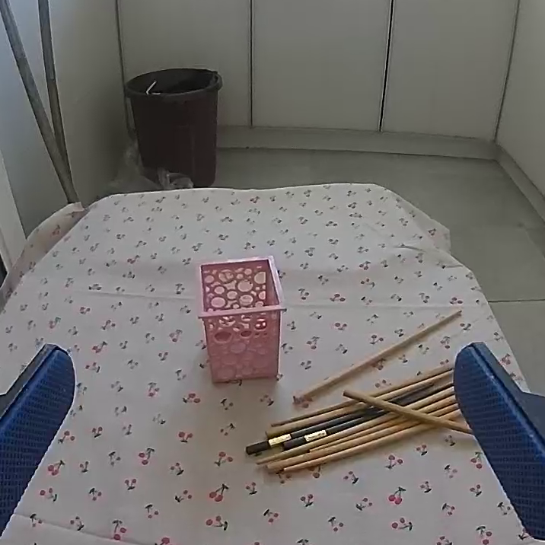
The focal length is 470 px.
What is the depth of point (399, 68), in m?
1.32
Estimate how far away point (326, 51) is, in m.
1.30
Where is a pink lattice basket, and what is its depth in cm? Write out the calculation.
Position in the image: (243, 294)
Opposite edges: (237, 259), (247, 378)
Size in pixels = √((247 − 237)² + (378 − 259)²) = 119 px
Actual size ≈ 11.9 cm
Distance from the camera = focal length × actual size / size in pixels = 470 × 11.9 / 119 = 47.0 cm
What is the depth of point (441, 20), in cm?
122.4
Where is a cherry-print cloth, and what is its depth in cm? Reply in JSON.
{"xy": [145, 524], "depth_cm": 31.7}
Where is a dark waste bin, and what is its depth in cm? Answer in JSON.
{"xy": [171, 102], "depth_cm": 111.4}
